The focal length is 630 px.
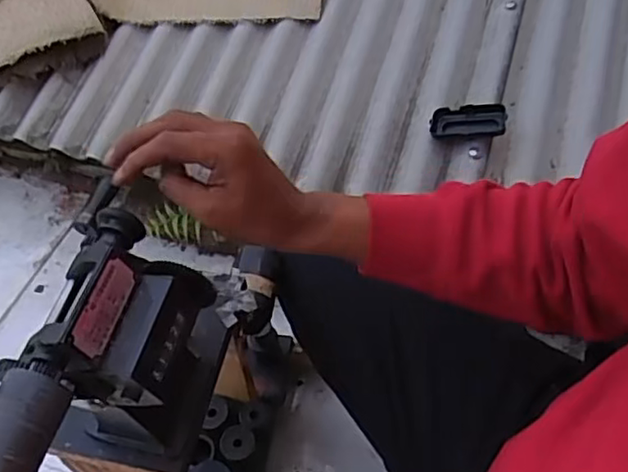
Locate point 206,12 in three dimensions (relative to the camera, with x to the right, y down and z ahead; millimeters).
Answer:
(-206, -428, 1182)

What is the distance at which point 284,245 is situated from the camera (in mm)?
495

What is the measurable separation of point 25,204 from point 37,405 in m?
0.953

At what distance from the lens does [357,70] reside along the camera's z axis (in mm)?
1083

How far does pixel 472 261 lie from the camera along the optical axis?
50.0 centimetres

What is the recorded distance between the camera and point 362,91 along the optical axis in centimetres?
105.3

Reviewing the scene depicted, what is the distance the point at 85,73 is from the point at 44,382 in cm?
87.0

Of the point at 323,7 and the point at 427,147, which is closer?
the point at 427,147

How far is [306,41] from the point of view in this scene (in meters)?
1.108

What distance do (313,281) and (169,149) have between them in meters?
0.276

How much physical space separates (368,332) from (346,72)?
1.899ft

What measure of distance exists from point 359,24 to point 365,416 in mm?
744

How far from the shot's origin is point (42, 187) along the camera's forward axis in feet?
4.133

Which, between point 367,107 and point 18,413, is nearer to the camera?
point 18,413

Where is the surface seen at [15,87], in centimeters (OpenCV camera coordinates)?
(-53.5, -26.7, 110.3)

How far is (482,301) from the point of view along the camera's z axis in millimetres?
515

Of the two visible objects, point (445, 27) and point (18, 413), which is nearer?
point (18, 413)

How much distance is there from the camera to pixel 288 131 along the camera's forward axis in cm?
101.7

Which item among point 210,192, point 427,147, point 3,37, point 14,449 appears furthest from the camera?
point 3,37

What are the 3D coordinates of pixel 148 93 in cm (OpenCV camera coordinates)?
(-29.1, -25.2, 108.8)

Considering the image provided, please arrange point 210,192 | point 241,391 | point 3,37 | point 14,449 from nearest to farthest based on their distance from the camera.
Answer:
1. point 14,449
2. point 210,192
3. point 241,391
4. point 3,37

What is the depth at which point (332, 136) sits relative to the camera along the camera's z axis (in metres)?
1.005

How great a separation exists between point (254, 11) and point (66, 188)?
0.516 meters
